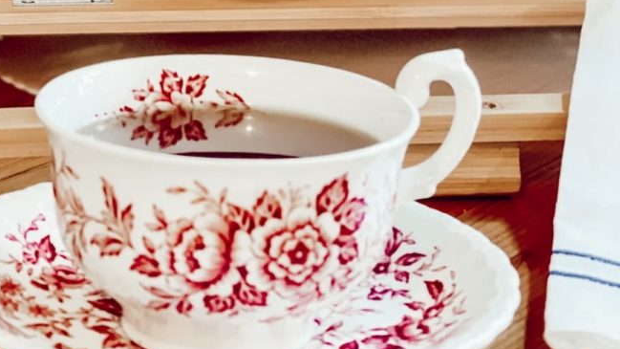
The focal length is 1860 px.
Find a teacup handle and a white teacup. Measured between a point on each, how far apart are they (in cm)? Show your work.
Teacup handle: at (460, 120), depth ≈ 49.1 cm
White teacup: at (235, 207), depth ≈ 45.1 cm
Gap in the image plane ≈ 6.1 cm
Depth gap = 49.1 − 45.1 = 4.0 cm
Total distance = √(gap in the image plane² + depth gap²) = √(6.1² + 4.0²) = 7.3 cm
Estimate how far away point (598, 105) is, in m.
0.544
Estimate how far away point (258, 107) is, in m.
0.509
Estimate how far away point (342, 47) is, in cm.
65.4
